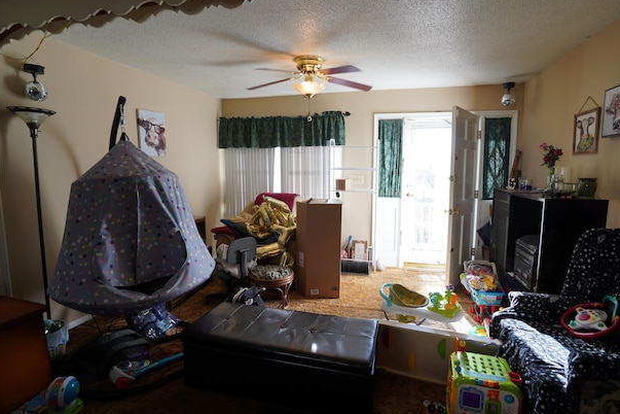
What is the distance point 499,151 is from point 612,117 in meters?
1.82

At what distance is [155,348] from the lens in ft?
7.76

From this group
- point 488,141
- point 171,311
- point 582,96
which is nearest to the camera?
point 582,96

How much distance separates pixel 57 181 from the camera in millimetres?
2612

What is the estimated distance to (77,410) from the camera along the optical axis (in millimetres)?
1732

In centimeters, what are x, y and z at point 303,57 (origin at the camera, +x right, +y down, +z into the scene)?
(-5, -132, 278)

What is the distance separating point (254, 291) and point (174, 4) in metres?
2.21

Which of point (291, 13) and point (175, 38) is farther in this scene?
point (175, 38)

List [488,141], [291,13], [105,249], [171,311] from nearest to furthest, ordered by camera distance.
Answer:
[105,249] → [291,13] → [171,311] → [488,141]

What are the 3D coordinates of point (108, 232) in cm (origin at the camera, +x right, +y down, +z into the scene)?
(-111, 14, 176)

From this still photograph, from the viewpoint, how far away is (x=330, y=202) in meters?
3.33

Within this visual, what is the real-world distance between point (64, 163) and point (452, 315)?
3.32 m

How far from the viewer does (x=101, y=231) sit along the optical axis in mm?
1733

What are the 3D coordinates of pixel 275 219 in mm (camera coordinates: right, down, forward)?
(-417, 155, 3791)

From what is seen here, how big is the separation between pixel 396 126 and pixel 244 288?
2815 millimetres

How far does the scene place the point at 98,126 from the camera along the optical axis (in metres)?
2.91

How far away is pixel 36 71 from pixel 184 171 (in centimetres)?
185

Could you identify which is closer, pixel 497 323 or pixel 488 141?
pixel 497 323

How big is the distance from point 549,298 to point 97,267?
8.69ft

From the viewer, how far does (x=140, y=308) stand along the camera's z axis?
5.70ft

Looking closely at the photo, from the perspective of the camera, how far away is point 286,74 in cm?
346

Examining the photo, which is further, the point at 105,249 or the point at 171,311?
the point at 171,311

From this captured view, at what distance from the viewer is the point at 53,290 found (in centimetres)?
173
